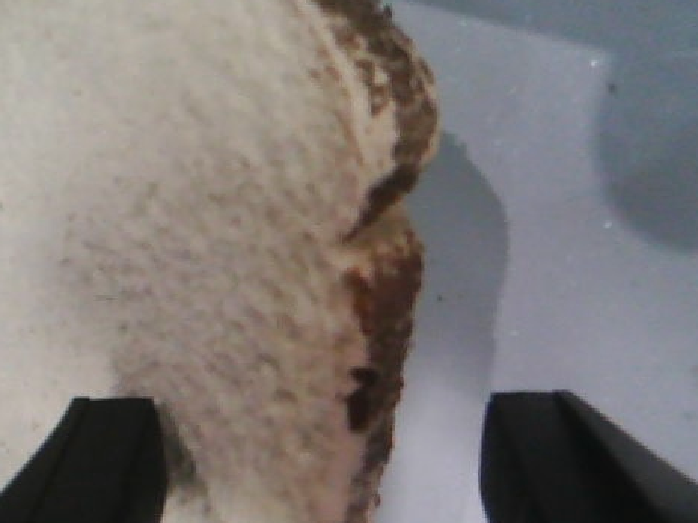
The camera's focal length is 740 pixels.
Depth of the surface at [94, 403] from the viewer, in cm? 10.8 centimeters.
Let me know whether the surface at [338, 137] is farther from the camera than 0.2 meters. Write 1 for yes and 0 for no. 0
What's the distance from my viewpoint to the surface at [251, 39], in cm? 10.3 centimeters.
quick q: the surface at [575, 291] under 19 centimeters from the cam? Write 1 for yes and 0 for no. 1
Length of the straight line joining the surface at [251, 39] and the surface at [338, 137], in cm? 1.9 centimeters.
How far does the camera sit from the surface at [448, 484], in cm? 14.6 centimeters.
